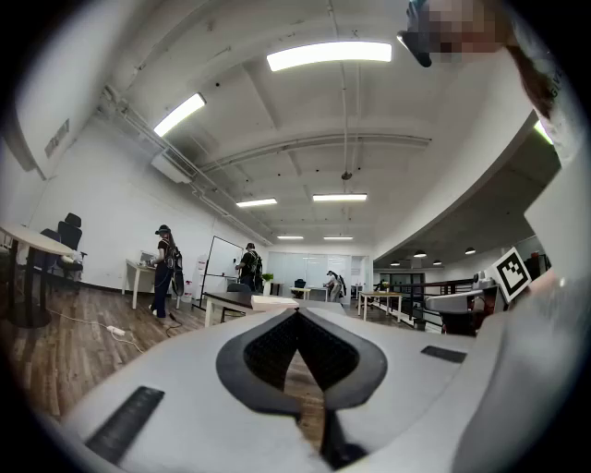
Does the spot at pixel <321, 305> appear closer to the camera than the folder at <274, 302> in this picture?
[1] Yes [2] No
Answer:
[2] No
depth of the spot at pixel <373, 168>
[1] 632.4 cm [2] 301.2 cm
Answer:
[2] 301.2 cm
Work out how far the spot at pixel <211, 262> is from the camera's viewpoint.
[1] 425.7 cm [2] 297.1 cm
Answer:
[2] 297.1 cm
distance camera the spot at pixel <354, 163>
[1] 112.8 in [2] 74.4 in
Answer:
[1] 112.8 in
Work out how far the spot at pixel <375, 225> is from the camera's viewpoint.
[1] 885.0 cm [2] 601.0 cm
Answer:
[2] 601.0 cm
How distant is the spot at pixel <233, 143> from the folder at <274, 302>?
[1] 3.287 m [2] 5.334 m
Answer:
[1] 3.287 m
